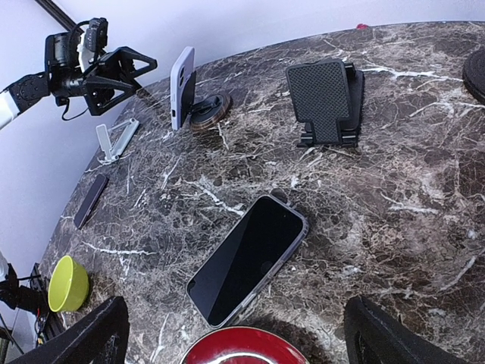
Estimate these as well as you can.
1. How far should the hand move laterally to line up with the phone at pixel column 271, row 229? Reply in plain English.
3.6 cm right, roughly.
2. Work out how far the phone at pixel column 271, row 229 is from the camera's viewpoint. Reply in plain English.
I'd estimate 26.3 cm.
